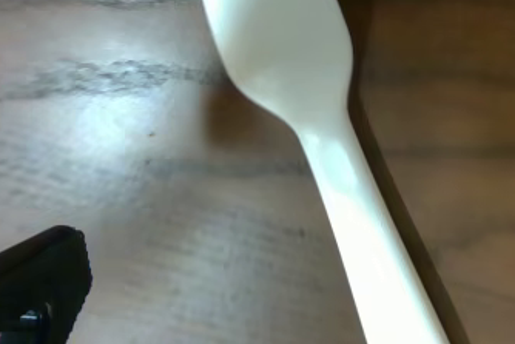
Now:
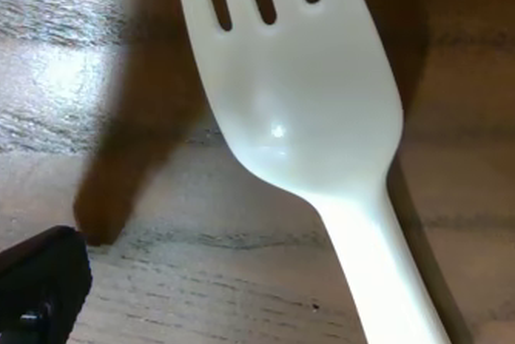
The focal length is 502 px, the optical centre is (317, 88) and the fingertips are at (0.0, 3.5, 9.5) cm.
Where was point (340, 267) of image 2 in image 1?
[320, 195]
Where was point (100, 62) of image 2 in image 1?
[140, 18]
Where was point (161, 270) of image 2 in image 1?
[177, 198]
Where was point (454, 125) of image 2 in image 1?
[400, 65]
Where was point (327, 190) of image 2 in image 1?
[300, 108]
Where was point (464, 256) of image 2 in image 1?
[421, 185]
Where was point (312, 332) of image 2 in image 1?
[299, 260]
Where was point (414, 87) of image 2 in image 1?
[366, 32]
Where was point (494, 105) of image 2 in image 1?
[429, 48]
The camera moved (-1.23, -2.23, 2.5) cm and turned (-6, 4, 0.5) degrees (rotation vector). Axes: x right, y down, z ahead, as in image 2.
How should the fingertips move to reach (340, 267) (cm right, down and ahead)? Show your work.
In image 1: (320, 195)
Lens distortion: small
With the camera's turn undone = (320, 195) rotated by (6, -4, -0.5) degrees = (286, 141)
Shift in y = 141 - 267 = -126 px
Pixels from centre = 141 - 88 = 53 px
Depth = (focal length * move down - pixels from centre * move ahead) / shift = (502 * (-2.23) - 53 * 2.5) / (-126) = (-1119.46 - 132.5) / (-126) = -1251.96 / (-126) = 9.9 cm
Right of the camera = (x - centre x) * depth / focal length = (340 - 317) * 9.9 / 502 = 0.5 cm
Down from the camera = (y - centre y) * depth / focal length = (267 - 88) * 9.9 / 502 = 3.5 cm
Offset = (right, down, depth) - fingertips = (0.5, 3.5, 9.9) - (0.0, 3.5, 9.5) = (0.5, 0.0, 0.4) cm
Would the fingertips close on that exact spot? yes
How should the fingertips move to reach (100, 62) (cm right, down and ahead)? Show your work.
In image 1: (140, 18)
Lens distortion: small
With the camera's turn undone = (140, 18) rotated by (6, -4, -0.5) degrees = (94, -38)
Shift in y = -38 - 62 = -100 px
Pixels from centre = -38 - 88 = -126 px
Depth = (focal length * move down - pixels from centre * move ahead) / shift = (502 * (-2.23) - (-126) * 2.5) / (-100) = (-1119.46 - (-315)) / (-100) = -804.46 / (-100) = 8.0 cm
Right of the camera = (x - centre x) * depth / focal length = (100 - 317) * 8.0 / 502 = -3.5 cm
Down from the camera = (y - centre y) * depth / focal length = (62 - 88) * 8.0 / 502 = -0.4 cm
Offset = (right, down, depth) - fingertips = (-3.5, -0.4, 8.0) - (0.0, 3.5, 9.5) = (-3.5, -3.9, -1.5) cm
Would the fingertips close on that exact spot? no
